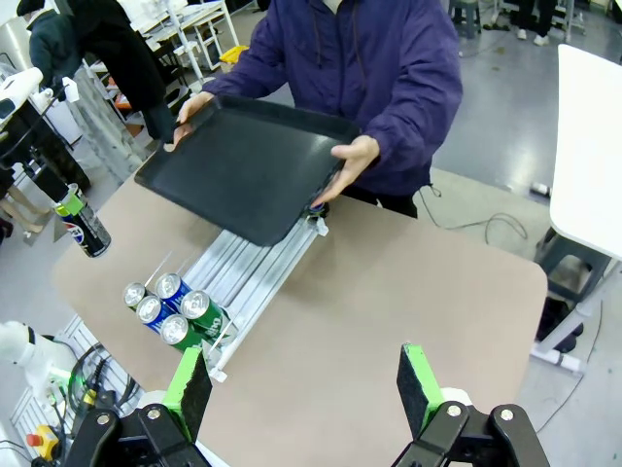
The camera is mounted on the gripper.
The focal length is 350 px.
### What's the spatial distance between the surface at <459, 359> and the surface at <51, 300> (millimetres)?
2590

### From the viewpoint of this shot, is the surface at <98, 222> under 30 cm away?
No.

